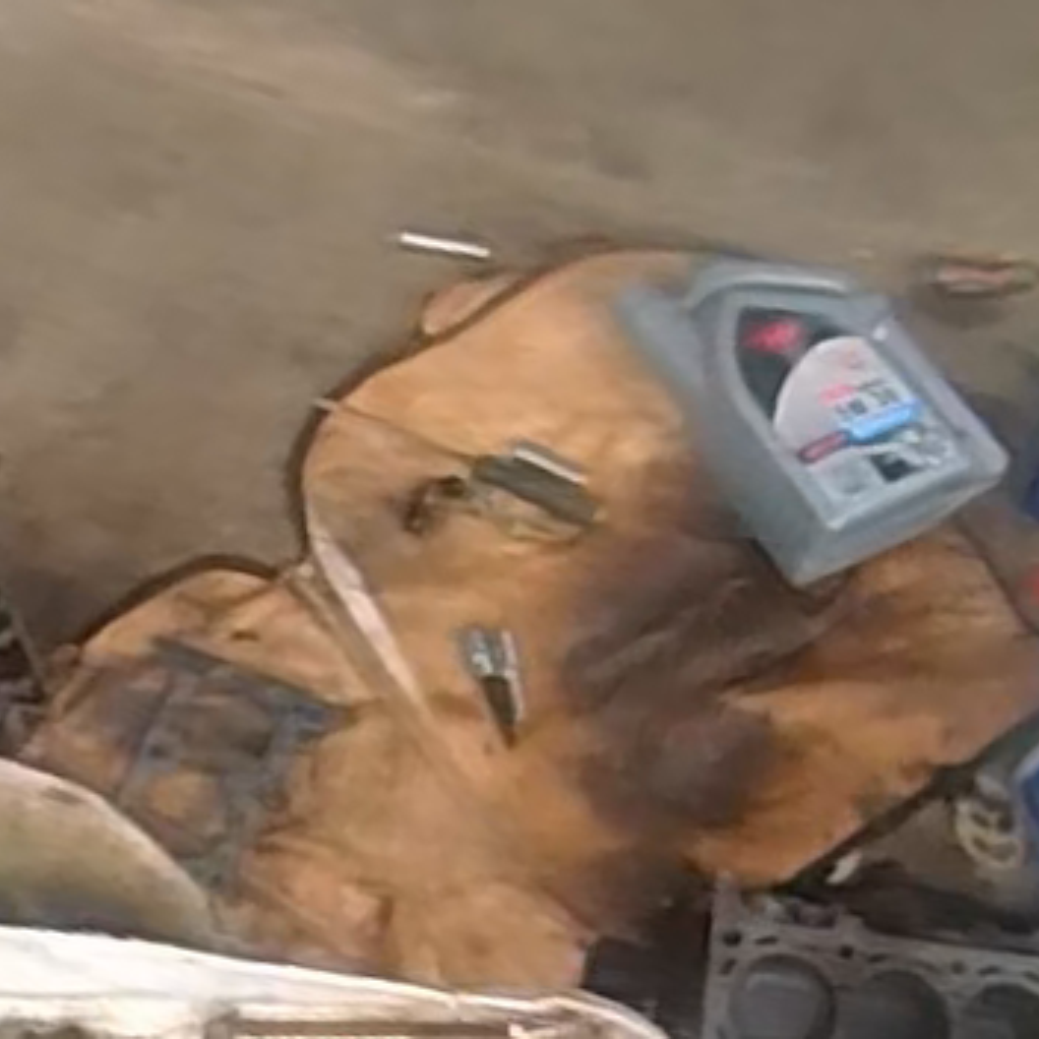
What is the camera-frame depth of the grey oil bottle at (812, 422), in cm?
153.0
